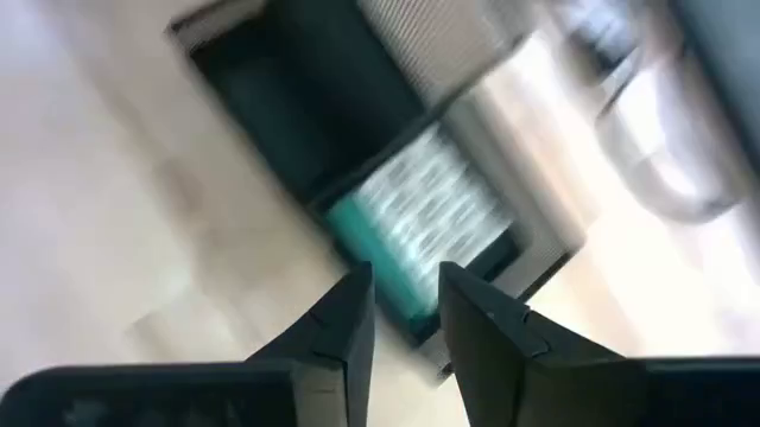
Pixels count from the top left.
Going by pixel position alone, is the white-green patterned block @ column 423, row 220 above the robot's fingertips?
Yes
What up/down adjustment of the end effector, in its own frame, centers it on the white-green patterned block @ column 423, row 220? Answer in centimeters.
Down 2.6 cm
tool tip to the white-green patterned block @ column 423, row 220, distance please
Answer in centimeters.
Approximately 11.6 cm
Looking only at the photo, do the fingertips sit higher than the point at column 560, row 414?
Yes
